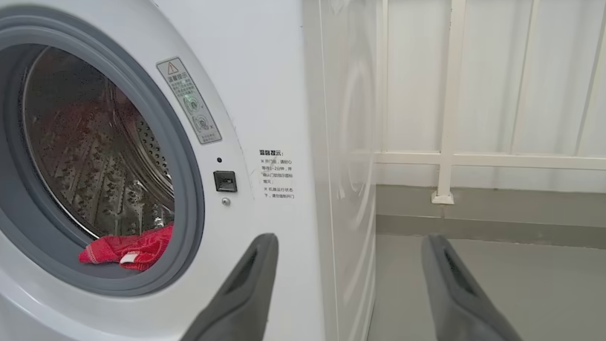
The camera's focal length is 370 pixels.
The spot at pixel (84, 157) sits 772 mm from the camera.
The spot at pixel (477, 134) sits 1331 mm from the camera.
The spot at pixel (577, 144) sits 1119 mm from the camera.
The spot at pixel (354, 174) sits 534 mm from the camera.
The spot at pixel (517, 168) sits 1324 mm from the camera.
